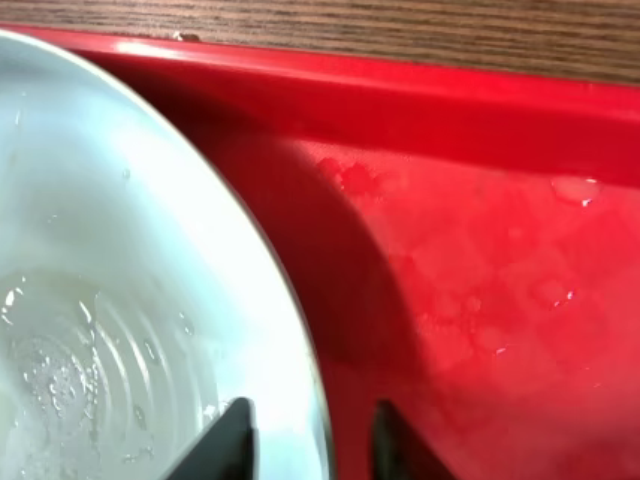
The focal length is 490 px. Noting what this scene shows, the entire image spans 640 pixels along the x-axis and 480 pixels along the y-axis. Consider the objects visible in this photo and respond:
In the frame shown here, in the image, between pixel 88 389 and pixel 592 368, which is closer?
pixel 592 368

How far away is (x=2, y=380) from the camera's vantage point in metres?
0.14

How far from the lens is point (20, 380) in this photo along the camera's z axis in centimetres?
13.2

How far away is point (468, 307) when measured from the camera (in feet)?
0.34

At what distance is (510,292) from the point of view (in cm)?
10.0

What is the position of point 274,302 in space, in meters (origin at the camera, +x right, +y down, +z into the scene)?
(-0.010, 0.013, 0.101)

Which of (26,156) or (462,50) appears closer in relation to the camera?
(462,50)

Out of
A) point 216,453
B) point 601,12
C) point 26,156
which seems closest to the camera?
point 216,453

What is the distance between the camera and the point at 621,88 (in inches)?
3.06

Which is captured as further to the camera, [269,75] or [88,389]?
[88,389]

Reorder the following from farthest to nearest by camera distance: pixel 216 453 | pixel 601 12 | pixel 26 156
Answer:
pixel 26 156 → pixel 601 12 → pixel 216 453

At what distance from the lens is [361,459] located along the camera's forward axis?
11.4 centimetres

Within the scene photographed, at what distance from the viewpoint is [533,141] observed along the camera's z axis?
0.288 ft

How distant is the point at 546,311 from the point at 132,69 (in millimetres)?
101

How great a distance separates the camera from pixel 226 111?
108 millimetres

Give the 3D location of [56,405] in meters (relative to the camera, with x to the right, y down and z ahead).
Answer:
(-0.071, 0.045, 0.128)

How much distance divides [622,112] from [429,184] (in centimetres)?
3.7

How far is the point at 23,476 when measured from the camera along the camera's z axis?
134 millimetres

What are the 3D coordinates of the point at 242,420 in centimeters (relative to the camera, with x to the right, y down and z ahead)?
(-1.3, 3.0, 8.1)

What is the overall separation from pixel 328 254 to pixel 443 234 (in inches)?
1.02

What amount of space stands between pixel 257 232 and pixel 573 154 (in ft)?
0.20

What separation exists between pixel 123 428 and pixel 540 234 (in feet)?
0.36

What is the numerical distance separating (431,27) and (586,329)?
69mm
